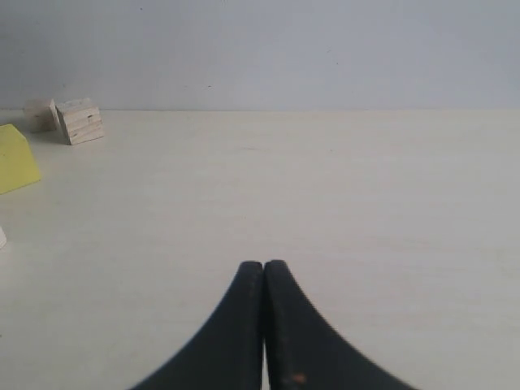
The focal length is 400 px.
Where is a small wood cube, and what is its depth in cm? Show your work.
Pixel: (80, 117)
Edge pixels: (75, 100), (85, 140)
Size in pixels = sqrt((85 - 75)^2 + (140 - 100)^2) = 41 px
Real size: about 6.1 cm
Distance = focal length * real size / size in pixels = 400 * 6.1 / 41 = 59.5 cm
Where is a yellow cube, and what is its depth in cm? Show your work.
Pixel: (19, 168)
Edge pixels: (20, 132), (20, 187)
Size in pixels = 187 - 132 = 55 px
Real size: about 6.7 cm
Distance = focal length * real size / size in pixels = 400 * 6.7 / 55 = 48.7 cm
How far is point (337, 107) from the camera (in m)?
0.680
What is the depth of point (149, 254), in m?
0.390
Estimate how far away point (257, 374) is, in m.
0.066
